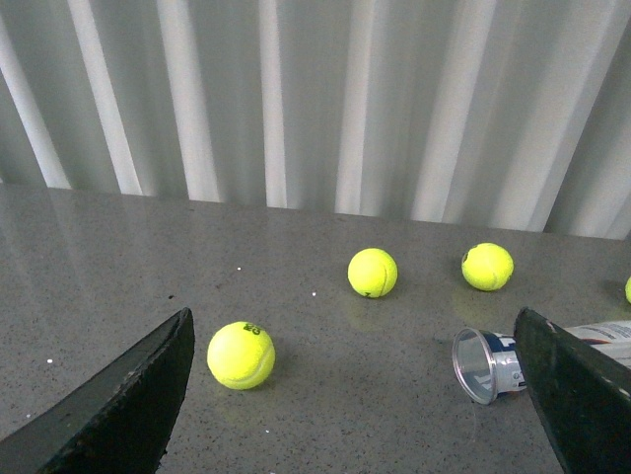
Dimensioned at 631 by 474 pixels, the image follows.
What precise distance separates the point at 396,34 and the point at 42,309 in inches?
24.12

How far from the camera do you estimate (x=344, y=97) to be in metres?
0.64

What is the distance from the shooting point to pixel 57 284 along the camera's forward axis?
52.7 centimetres

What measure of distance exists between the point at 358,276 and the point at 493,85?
0.38m

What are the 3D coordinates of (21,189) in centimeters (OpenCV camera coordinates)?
(-57.8, -10.5, 76.7)

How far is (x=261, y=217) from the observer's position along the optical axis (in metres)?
0.72

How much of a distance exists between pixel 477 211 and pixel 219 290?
0.50 m

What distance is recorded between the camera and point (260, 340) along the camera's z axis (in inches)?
15.28

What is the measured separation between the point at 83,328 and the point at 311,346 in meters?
0.27

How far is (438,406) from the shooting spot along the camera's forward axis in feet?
1.31

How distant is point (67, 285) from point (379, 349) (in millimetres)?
419

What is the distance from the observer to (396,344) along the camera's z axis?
1.541 ft

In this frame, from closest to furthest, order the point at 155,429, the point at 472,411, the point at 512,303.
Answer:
the point at 155,429 → the point at 472,411 → the point at 512,303

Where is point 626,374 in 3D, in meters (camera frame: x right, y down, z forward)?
(0.059, 0.025, 0.074)

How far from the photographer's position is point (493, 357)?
0.37 m

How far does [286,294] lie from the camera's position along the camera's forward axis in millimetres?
537

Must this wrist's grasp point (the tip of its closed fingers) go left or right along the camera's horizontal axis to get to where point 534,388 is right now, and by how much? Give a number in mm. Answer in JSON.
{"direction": "right", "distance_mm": 42}

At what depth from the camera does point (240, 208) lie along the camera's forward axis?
747mm

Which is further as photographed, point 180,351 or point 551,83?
point 551,83

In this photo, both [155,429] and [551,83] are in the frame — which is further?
[551,83]

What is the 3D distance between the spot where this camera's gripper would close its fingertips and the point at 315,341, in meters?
0.38

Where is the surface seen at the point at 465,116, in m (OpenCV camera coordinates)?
(0.242, -0.202, 0.627)

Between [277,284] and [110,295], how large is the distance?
22.0 centimetres

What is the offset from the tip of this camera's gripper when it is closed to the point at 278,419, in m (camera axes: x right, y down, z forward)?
(-0.044, 0.148, 0.275)

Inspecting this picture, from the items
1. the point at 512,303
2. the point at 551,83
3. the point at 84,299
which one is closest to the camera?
the point at 84,299

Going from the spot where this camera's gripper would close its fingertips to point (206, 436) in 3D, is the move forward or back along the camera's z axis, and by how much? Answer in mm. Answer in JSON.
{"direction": "forward", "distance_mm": 255}

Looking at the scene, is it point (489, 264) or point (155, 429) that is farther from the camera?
point (489, 264)
